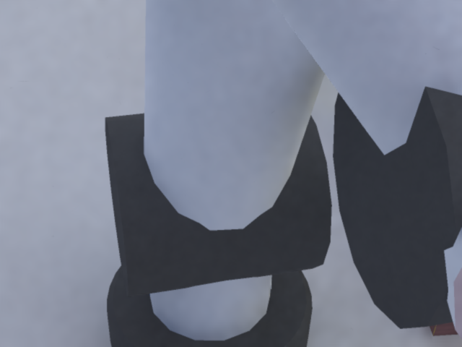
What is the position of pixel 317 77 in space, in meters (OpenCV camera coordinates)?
(0.033, -0.036, 0.287)

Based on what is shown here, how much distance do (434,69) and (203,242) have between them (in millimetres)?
184

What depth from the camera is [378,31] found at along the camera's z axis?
0.204 meters

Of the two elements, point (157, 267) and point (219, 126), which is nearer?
point (219, 126)

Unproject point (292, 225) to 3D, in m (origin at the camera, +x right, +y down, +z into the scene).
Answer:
(0.031, 0.026, 0.372)

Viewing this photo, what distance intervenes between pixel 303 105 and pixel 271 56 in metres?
0.045

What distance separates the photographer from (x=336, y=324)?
486mm

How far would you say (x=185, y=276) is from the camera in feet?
1.237

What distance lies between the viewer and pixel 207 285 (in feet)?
1.315

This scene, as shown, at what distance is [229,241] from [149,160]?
0.056 m

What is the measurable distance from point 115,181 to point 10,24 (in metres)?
0.482

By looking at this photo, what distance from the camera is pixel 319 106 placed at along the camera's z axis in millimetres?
680

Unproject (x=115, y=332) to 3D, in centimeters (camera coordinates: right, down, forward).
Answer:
(-6.7, 9.2, 43.6)

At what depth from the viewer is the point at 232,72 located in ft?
0.850

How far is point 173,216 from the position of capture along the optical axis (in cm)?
35.7

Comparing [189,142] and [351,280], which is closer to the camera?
[189,142]

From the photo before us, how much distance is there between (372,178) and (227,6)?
7.6 centimetres

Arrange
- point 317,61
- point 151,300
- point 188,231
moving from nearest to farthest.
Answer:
point 317,61, point 188,231, point 151,300

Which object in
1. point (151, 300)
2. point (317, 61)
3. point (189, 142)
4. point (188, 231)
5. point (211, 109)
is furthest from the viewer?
point (151, 300)

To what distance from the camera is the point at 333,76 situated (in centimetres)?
22.9

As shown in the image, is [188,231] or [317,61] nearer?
[317,61]

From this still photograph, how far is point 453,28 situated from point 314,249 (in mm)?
200

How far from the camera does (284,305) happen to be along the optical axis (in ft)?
1.482
